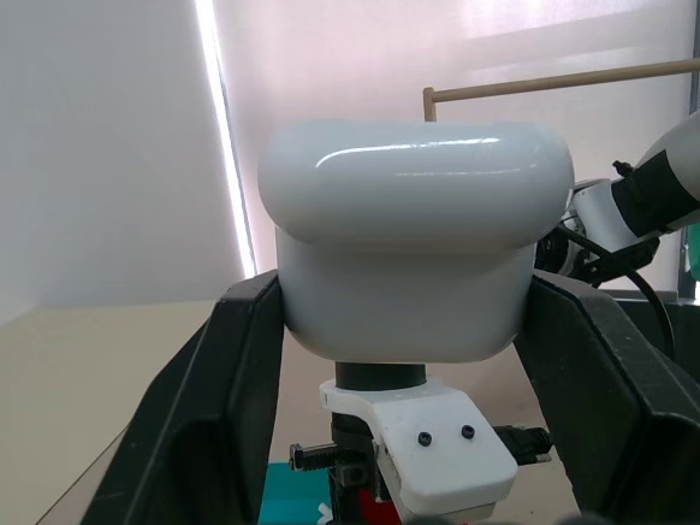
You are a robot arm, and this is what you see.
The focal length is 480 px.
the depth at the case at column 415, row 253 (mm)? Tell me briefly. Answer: 86 millimetres from the camera.
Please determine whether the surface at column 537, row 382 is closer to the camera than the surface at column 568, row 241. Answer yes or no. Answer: yes
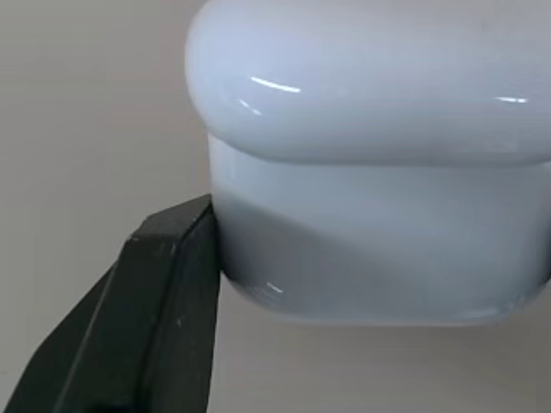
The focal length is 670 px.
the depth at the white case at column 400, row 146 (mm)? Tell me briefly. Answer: 74 millimetres from the camera.
